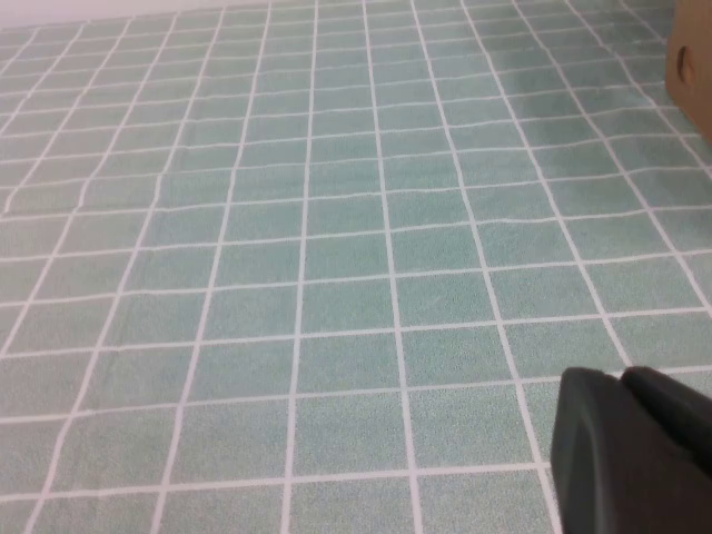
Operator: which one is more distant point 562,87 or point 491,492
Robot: Point 562,87 is further away.
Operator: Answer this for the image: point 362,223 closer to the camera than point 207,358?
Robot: no
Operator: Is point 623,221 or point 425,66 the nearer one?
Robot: Should be point 623,221.
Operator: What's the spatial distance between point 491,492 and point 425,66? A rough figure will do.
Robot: Straight line: 15 inches.
